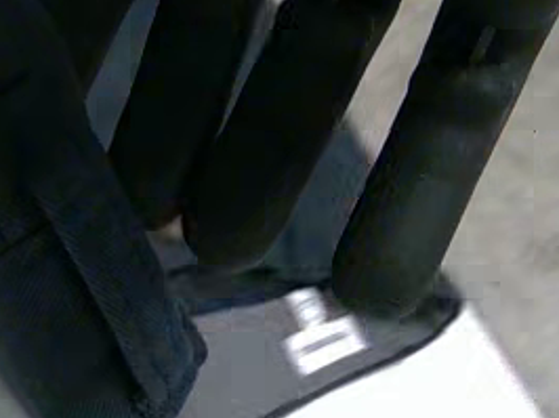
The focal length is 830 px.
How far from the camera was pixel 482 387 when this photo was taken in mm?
535

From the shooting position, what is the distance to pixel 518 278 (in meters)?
0.621

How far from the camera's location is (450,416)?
466 millimetres

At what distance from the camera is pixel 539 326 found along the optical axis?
0.615 m

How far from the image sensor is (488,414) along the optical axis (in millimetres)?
520

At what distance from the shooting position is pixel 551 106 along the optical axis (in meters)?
0.613

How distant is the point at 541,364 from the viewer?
615 mm

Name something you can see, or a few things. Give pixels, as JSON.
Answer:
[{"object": "label", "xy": [320, 337]}]
